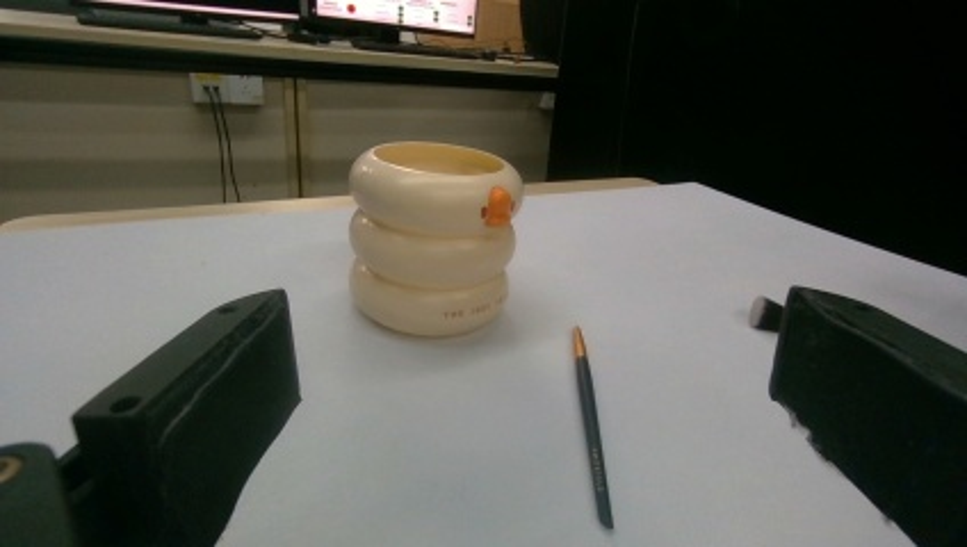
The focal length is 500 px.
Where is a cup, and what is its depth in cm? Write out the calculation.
Position in the image: (434, 238)
Edge pixels: (350, 239), (514, 239)
Span in the image = 514 - 350 = 164 px
True span ~ 9.6 cm
Depth = focal length * true span / span in the image = 500 * 9.6 / 164 = 29.3 cm
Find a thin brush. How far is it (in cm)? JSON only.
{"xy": [591, 422], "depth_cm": 24.2}
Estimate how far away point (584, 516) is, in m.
0.20
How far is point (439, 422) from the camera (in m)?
0.24
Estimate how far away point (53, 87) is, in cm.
112.3
